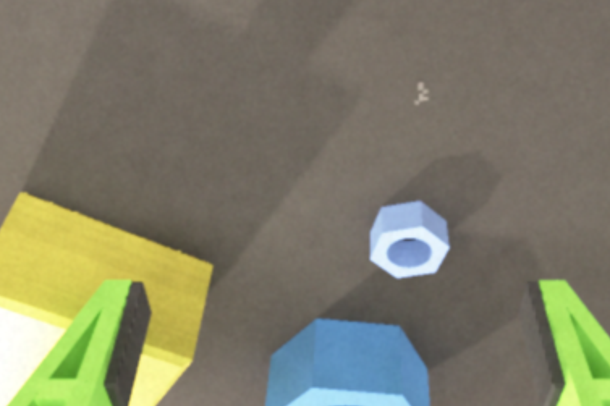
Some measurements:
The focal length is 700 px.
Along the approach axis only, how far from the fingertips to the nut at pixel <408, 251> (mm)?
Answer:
Roughly 15 mm.
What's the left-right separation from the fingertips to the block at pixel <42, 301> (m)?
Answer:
0.049 m to the left.
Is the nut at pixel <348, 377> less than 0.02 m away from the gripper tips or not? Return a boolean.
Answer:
False
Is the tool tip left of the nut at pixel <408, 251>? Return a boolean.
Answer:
True
